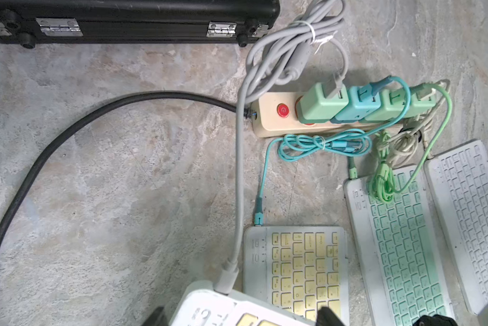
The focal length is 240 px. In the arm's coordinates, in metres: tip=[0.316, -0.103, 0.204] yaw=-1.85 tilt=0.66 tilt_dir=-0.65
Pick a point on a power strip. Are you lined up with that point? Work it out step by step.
Power strip: at (276, 122)
Spot straight below the gripper: (223, 287)
Error right in the picture ≈ 0.091 m
Error up in the picture ≈ 0.142 m
Picture right, in the arm's axes = (cos(yaw), sin(yaw)) = (cos(-1.85), sin(-1.85)) = (-0.276, -0.961)
Picture up, in the arm's axes = (-sin(yaw), cos(yaw)) = (0.961, -0.276)
Move = error right * picture right + error up * picture up = 0.091 * (-0.276, -0.961) + 0.142 * (0.961, -0.276) = (0.111, -0.127) m
Goal = tip + move = (0.316, -0.103) + (0.111, -0.127) = (0.427, -0.230) m
Length of the move = sqrt(0.111^2 + (-0.127)^2) = 0.169 m
Lined up (within 0.02 m)? 0.169 >= 0.02, so no
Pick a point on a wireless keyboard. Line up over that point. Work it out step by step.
Wireless keyboard: at (393, 228)
Spot straight below the gripper: (223, 287)
Error right in the picture ≈ 0.294 m
Error up in the picture ≈ 0.016 m
Picture right, in the arm's axes = (cos(yaw), sin(yaw)) = (cos(-1.85), sin(-1.85)) = (-0.276, -0.961)
Picture up, in the arm's axes = (-sin(yaw), cos(yaw)) = (0.961, -0.276)
Move = error right * picture right + error up * picture up = 0.294 * (-0.276, -0.961) + 0.016 * (0.961, -0.276) = (-0.066, -0.287) m
Goal = tip + move = (0.316, -0.103) + (-0.066, -0.287) = (0.250, -0.390) m
Length of the move = sqrt((-0.066)^2 + (-0.287)^2) = 0.294 m
Already lined up (within 0.02 m)? 0.294 >= 0.02, so no
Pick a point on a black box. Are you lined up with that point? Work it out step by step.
Black box: at (32, 0)
Spot straight below the gripper: (223, 287)
Error right in the picture ≈ -0.151 m
Error up in the picture ≈ 0.207 m
Picture right, in the arm's axes = (cos(yaw), sin(yaw)) = (cos(-1.85), sin(-1.85)) = (-0.276, -0.961)
Picture up, in the arm's axes = (-sin(yaw), cos(yaw)) = (0.961, -0.276)
Move = error right * picture right + error up * picture up = -0.151 * (-0.276, -0.961) + 0.207 * (0.961, -0.276) = (0.241, 0.088) m
Goal = tip + move = (0.316, -0.103) + (0.241, 0.088) = (0.557, -0.015) m
Length of the move = sqrt(0.241^2 + 0.088^2) = 0.257 m
Lined up (within 0.02 m)? 0.257 >= 0.02, so no
